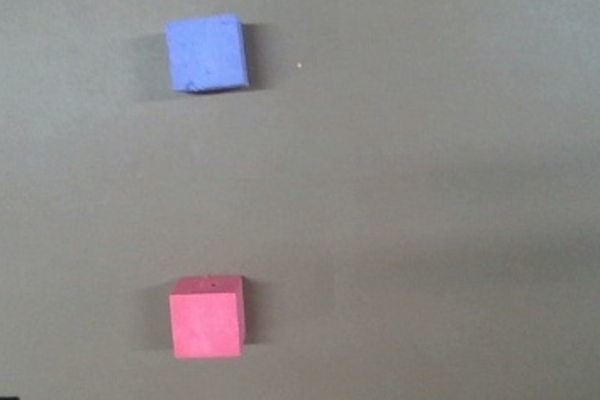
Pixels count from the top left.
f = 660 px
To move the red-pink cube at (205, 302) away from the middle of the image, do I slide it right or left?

Left.

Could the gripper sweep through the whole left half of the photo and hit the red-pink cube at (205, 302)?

Yes.

